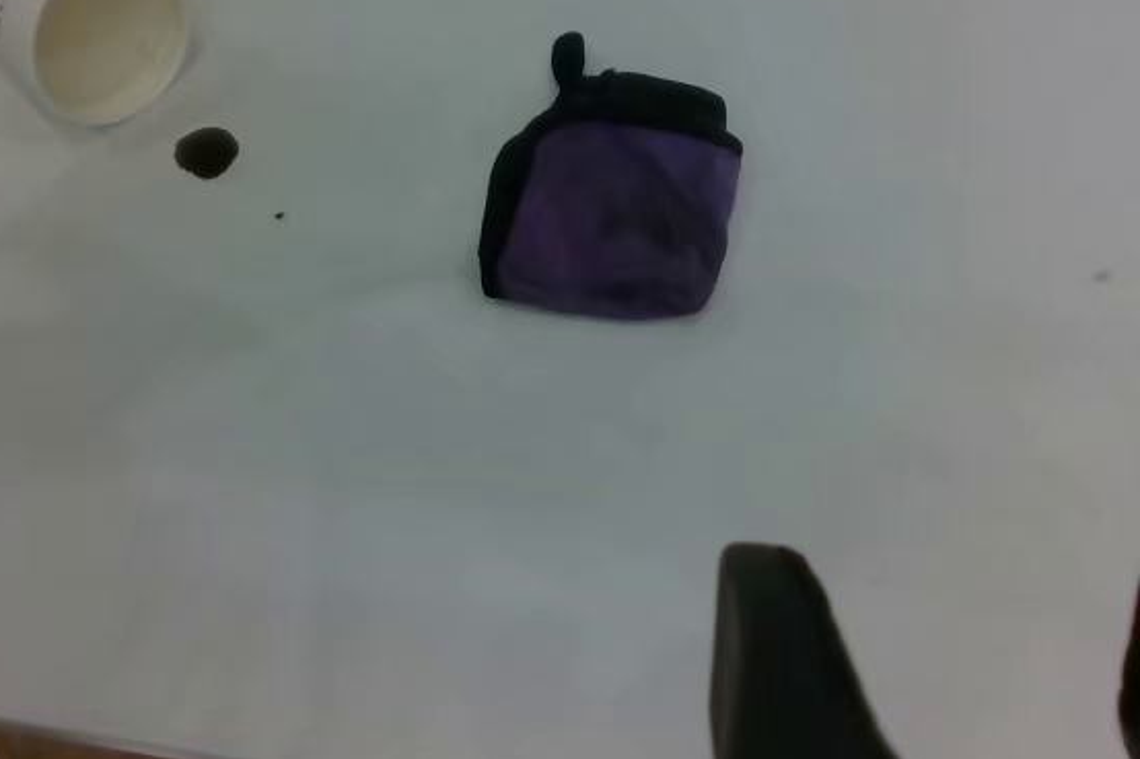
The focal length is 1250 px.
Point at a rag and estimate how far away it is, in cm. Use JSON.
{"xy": [614, 206], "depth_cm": 56.0}
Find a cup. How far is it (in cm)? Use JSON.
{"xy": [81, 27], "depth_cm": 61.6}
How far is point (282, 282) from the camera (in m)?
0.57
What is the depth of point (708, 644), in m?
0.47
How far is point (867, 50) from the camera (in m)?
0.63
